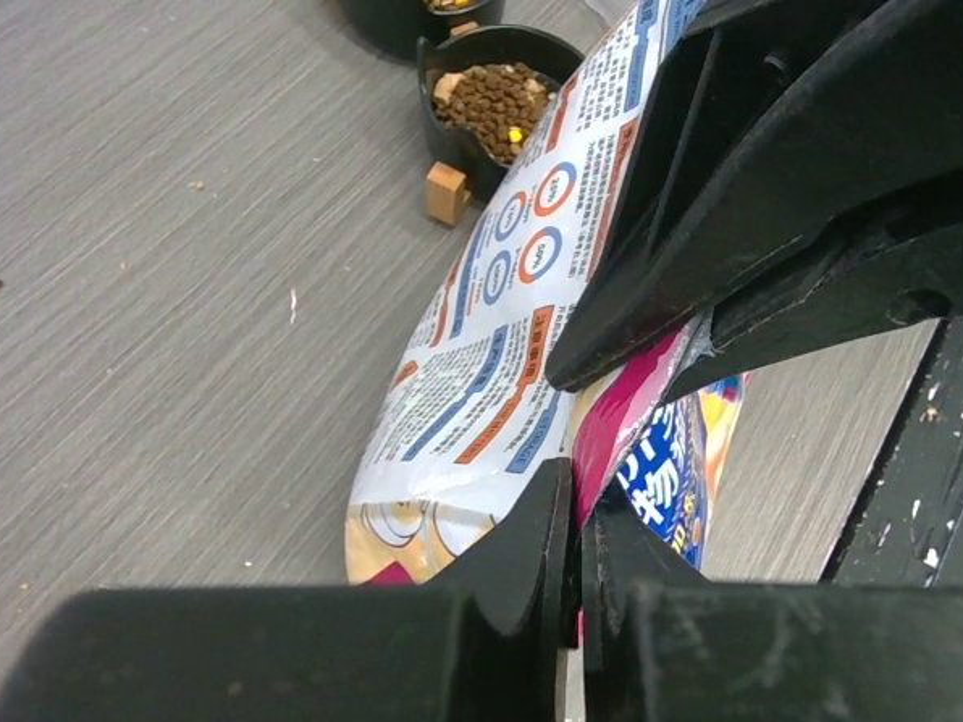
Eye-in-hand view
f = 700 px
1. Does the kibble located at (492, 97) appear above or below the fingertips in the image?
above
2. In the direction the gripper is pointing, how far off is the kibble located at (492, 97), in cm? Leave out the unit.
38
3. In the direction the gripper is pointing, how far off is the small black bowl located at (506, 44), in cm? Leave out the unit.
43
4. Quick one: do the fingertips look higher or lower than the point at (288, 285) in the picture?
lower
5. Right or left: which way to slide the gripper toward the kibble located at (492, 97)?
left
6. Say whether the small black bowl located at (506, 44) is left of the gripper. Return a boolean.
true
